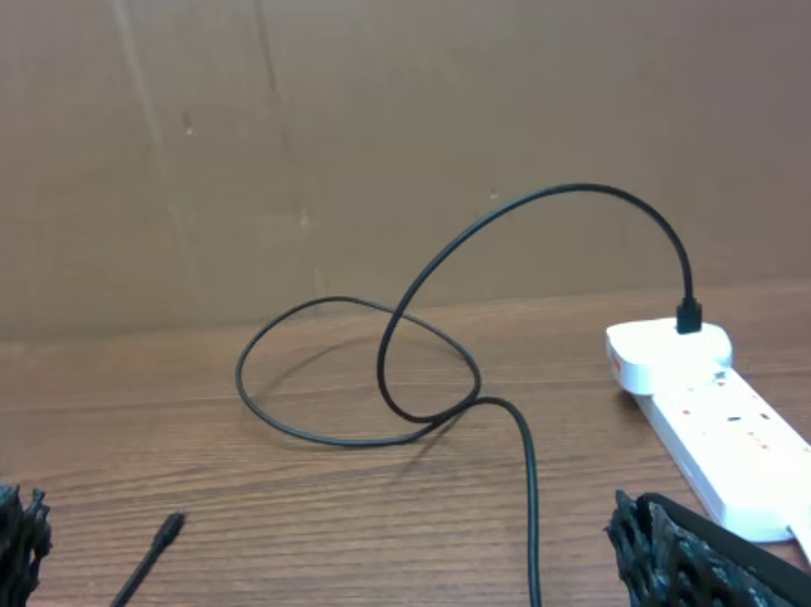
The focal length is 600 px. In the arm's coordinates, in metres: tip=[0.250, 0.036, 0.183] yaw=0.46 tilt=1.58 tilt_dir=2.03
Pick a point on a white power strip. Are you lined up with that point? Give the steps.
White power strip: pixel (775, 492)
Where the gripper would land if it went straight down: below the picture
Error right in the picture: about 0.193 m
Error up in the picture: about 0.165 m
Picture right, in the arm's axes = (cos(yaw), sin(yaw)) = (cos(0.46), sin(0.46)) = (0.896, 0.444)
Picture up, in the arm's axes = (-sin(yaw), cos(yaw)) = (-0.444, 0.896)
Move = error right * picture right + error up * picture up = 0.193 * (0.896, 0.444) + 0.165 * (-0.444, 0.896) = (0.100, 0.234) m
Goal = tip + move = (0.250, 0.036) + (0.100, 0.234) = (0.350, 0.270) m
Length of the move = sqrt(0.100^2 + 0.234^2) = 0.254 m
Lined up (within 0.02 m)? 0.254 >= 0.02, so no
